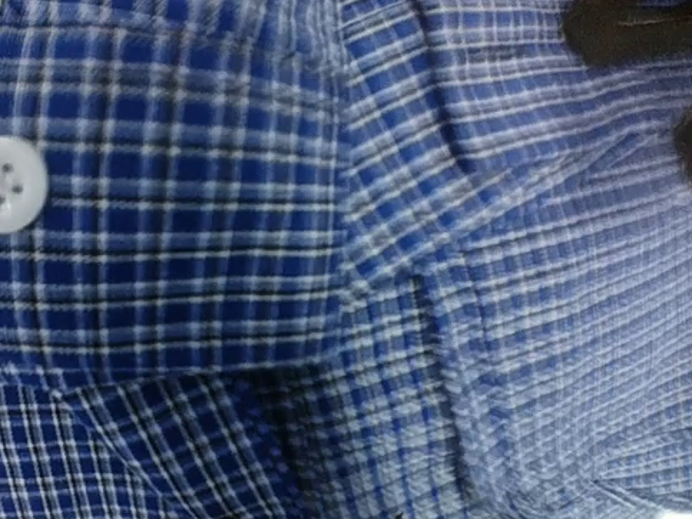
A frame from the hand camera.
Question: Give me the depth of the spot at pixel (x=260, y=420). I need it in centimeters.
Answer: 9.7

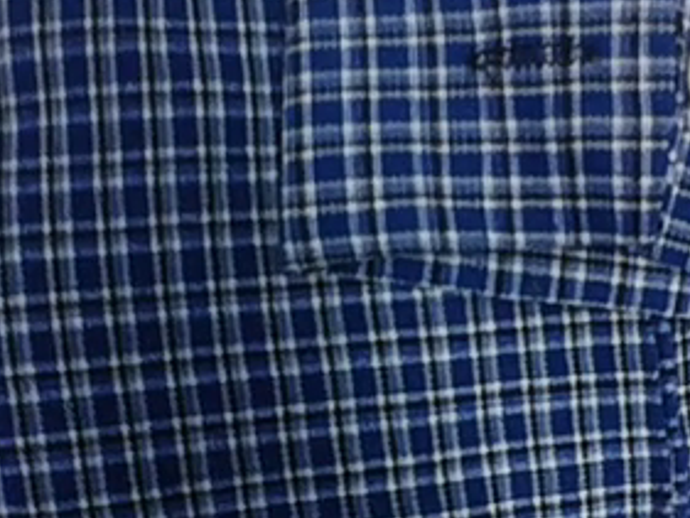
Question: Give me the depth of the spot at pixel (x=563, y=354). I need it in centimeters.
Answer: 11.5

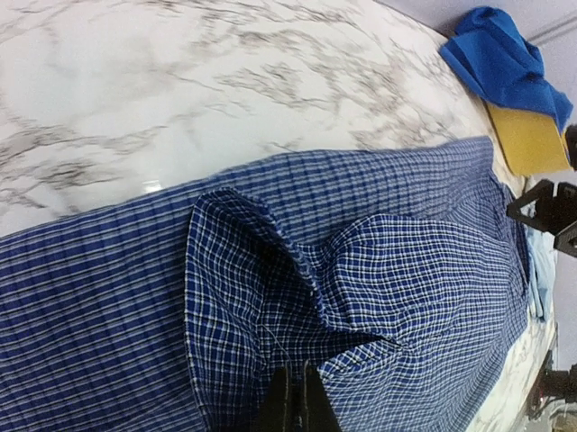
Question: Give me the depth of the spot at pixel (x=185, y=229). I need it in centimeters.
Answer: 14.3

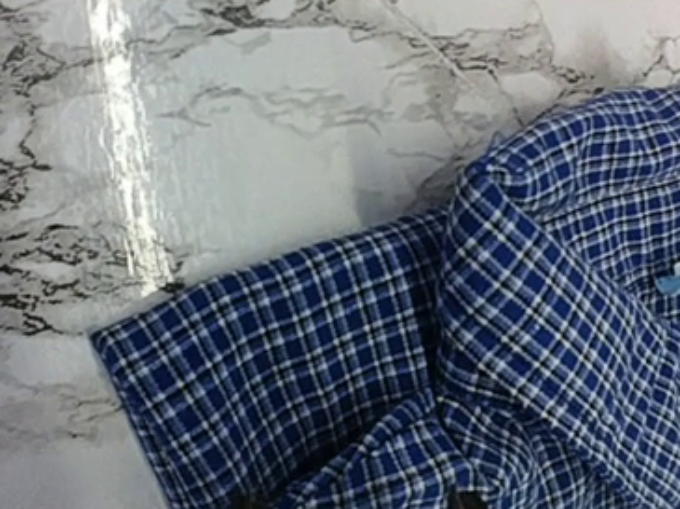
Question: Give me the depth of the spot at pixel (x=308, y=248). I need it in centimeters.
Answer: 13.3

